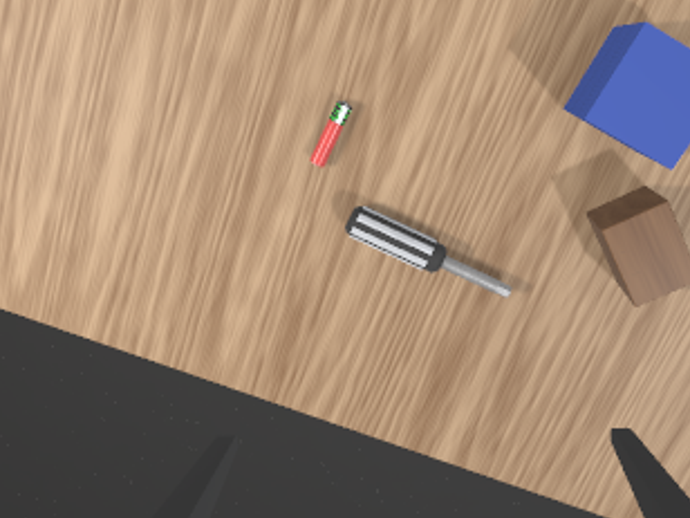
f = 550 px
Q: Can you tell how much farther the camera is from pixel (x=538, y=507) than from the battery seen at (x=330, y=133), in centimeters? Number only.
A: 104.5
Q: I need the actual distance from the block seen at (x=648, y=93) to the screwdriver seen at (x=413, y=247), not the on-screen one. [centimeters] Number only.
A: 17.0
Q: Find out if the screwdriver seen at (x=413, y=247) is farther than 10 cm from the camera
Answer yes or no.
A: Yes.
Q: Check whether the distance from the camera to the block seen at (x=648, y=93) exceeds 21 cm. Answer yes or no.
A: Yes.
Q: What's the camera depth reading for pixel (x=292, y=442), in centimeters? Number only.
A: 145.0
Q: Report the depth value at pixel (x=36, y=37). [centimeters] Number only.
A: 38.0
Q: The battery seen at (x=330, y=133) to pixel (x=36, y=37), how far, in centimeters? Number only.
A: 19.8
